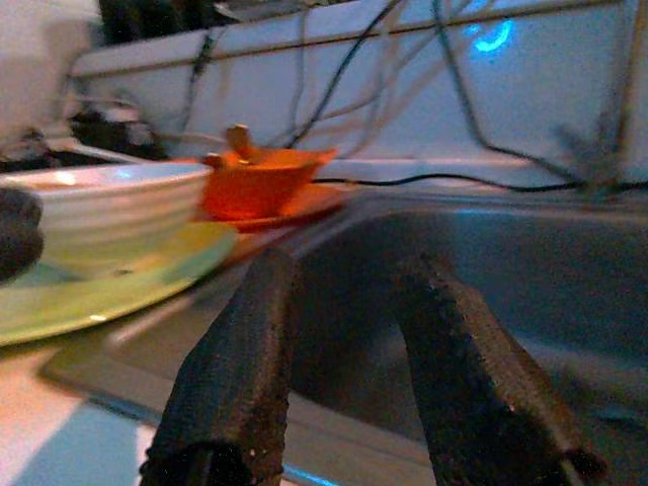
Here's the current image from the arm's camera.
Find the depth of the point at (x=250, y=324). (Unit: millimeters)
73 mm
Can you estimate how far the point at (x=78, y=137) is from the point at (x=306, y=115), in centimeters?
38.2 cm
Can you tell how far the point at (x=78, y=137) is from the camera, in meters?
0.653 m
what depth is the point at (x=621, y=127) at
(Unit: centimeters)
39.8 cm
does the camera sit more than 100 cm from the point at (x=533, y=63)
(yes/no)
no
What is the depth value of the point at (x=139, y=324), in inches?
8.8 in
